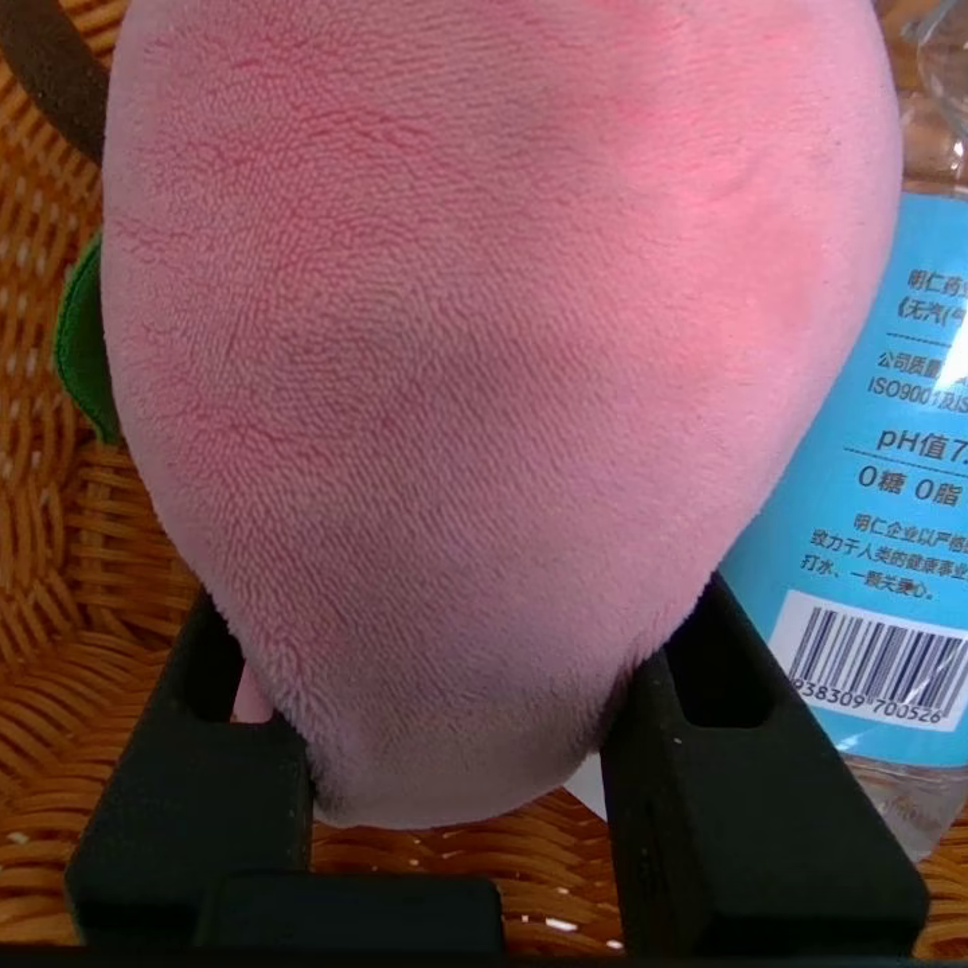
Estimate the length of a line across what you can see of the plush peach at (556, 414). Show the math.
Physical size ~ 6.2 cm
Endpoints: (120, 414), (814, 414)
Size in the image = 814 - 120 = 694 px
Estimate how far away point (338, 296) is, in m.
0.067
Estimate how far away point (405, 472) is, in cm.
7.1
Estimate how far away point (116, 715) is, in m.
0.176
